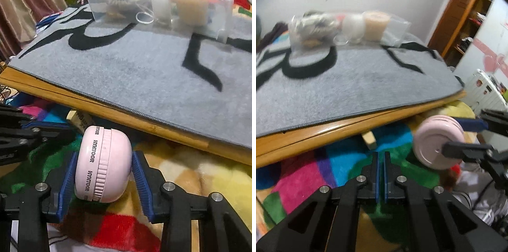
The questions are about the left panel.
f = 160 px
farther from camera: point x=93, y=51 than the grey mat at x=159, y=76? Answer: Yes.
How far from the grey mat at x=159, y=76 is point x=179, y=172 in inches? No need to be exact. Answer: 4
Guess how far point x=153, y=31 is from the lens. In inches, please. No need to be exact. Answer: 9
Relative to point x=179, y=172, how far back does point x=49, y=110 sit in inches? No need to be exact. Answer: 2
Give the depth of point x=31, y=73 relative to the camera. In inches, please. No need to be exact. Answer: 8
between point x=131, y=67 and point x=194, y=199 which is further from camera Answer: point x=131, y=67
